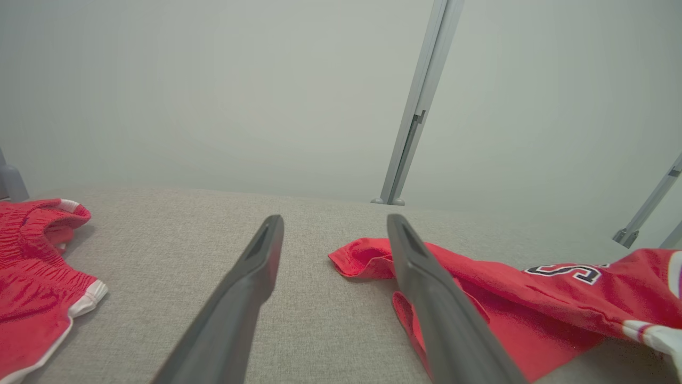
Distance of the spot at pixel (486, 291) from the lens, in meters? 0.277 meters
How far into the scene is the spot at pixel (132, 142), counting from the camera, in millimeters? 604 millimeters
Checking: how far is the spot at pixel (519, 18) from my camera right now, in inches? 23.6 inches
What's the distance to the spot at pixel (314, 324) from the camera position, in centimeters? 21.7 centimeters
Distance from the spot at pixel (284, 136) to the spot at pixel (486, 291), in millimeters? 547 millimeters
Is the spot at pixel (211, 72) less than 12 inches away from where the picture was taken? nope
